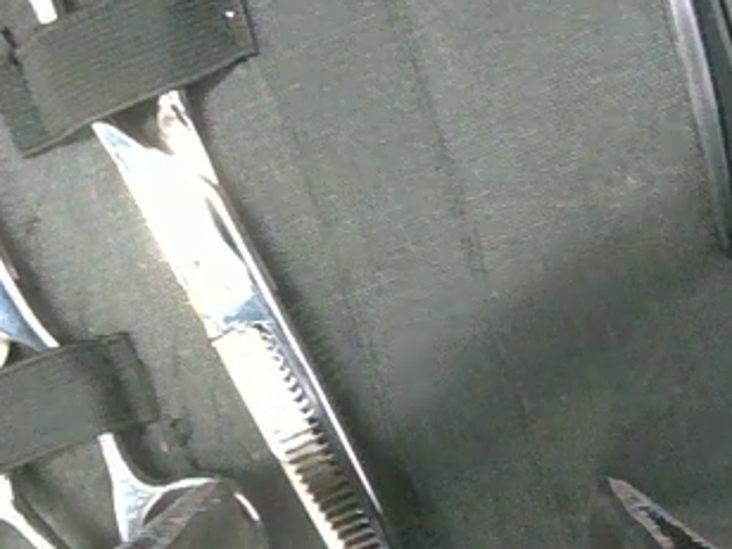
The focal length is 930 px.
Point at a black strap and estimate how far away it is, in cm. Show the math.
Location: (43, 405)
Edge pixels: (8, 367), (43, 456)
Apparent size = sqrt((43 - 8)^2 + (456 - 367)^2) = 96 px
Physical size: about 1.5 cm
Depth = focal length * physical size / apparent size = 930 * 1.5 / 96 = 14.5 cm
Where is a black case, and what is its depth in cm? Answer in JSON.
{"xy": [457, 150], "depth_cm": 14.9}
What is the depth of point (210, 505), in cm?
13.1
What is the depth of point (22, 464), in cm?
15.1
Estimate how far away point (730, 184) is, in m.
0.137
